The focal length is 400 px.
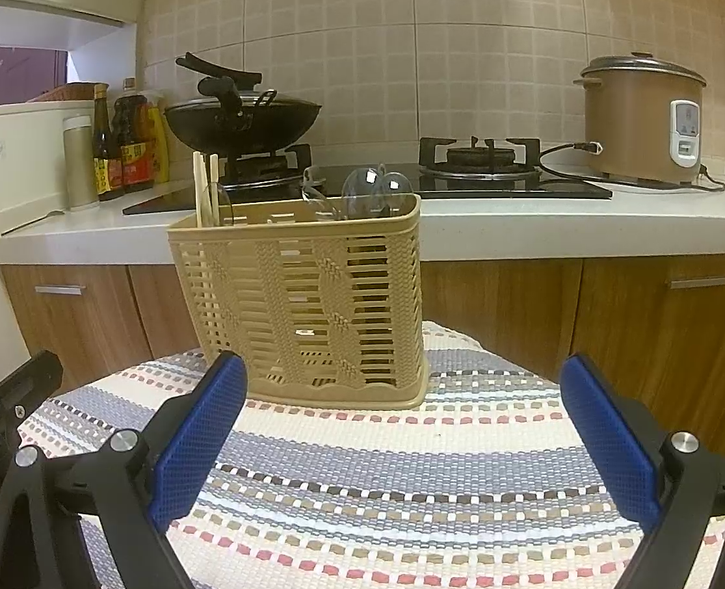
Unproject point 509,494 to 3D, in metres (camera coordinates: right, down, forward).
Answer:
(0.083, 0.121, 0.205)

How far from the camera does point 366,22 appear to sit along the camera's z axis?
2.684 feet

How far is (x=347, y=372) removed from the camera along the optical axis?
28.8cm

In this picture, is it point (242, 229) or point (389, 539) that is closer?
point (389, 539)

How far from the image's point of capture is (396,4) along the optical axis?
78.9cm

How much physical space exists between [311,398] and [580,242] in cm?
31.9

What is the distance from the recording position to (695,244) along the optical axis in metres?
0.366

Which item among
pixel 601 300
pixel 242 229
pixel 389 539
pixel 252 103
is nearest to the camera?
pixel 389 539

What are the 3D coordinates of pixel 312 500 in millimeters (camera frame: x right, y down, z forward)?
(-33, 127, 223)

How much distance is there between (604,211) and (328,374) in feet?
1.126

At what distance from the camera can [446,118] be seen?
2.929 feet

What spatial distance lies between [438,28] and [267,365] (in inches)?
35.17

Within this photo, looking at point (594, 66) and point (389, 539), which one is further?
point (594, 66)

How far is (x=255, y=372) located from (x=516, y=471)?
20.5 centimetres

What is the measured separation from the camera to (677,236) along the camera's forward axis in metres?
0.367

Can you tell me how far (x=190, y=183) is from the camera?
3.031 feet

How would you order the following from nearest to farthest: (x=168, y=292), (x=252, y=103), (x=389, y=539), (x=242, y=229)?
(x=389, y=539) < (x=242, y=229) < (x=168, y=292) < (x=252, y=103)

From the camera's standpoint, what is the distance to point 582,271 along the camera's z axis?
421 millimetres

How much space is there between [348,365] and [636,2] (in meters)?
1.165

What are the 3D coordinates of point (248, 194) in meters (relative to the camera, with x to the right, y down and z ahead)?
(-0.180, -0.152, 0.595)

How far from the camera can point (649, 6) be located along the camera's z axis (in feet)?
2.161

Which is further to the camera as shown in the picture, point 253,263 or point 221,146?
point 221,146

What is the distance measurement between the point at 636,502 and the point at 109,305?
651 millimetres
